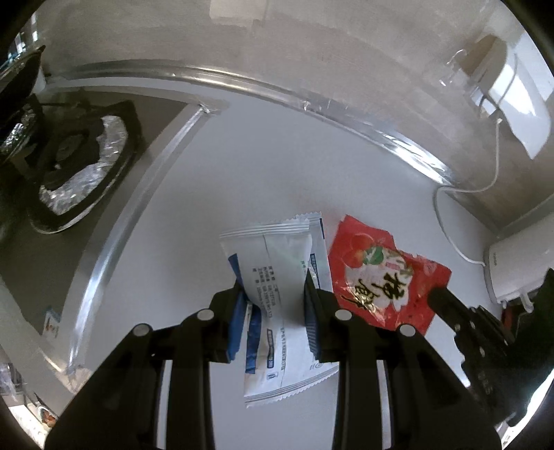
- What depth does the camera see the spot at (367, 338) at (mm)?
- Measured from the camera, the spot at (367, 338) is 62 mm away.
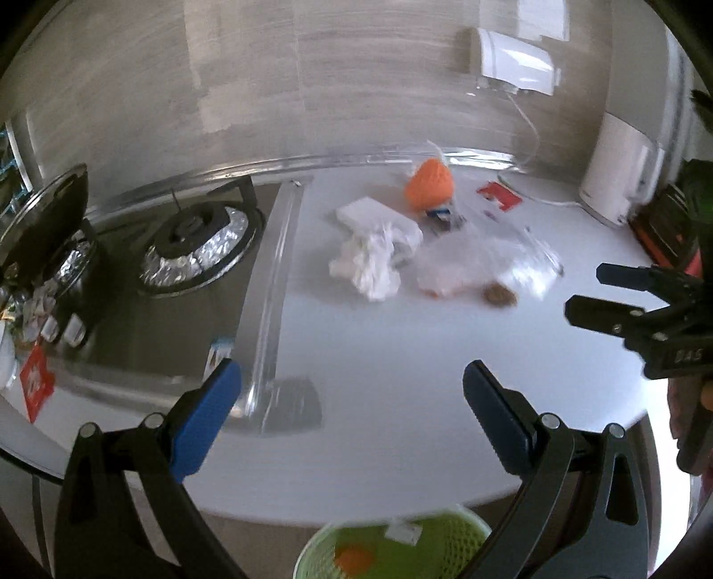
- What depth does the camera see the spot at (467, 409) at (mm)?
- Measured from the camera, the spot at (467, 409) is 203 mm away.
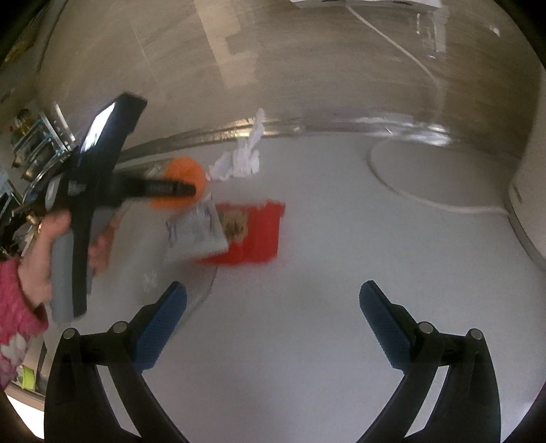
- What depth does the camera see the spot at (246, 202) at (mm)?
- Measured from the camera, the spot at (246, 202) is 261 mm away.
